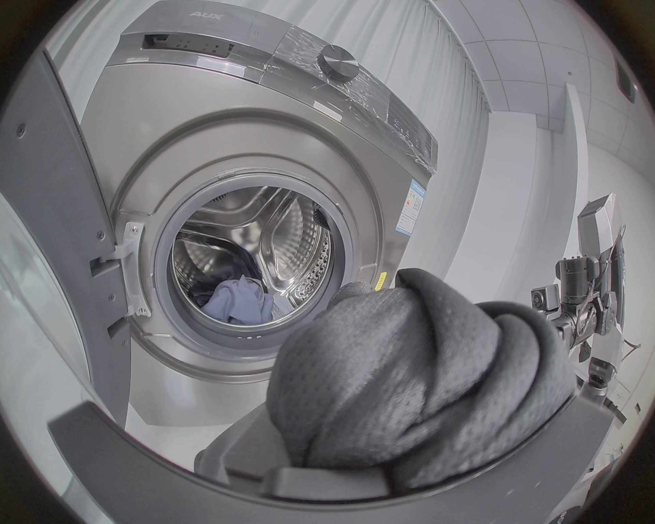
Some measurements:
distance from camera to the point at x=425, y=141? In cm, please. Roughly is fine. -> 29 centimeters.
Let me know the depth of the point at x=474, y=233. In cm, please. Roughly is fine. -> 182 centimeters.
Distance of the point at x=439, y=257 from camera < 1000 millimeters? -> No.
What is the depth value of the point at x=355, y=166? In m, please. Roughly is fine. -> 0.25 meters.
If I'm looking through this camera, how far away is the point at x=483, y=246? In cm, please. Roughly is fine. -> 173 centimeters.
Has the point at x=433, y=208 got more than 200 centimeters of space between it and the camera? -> No.
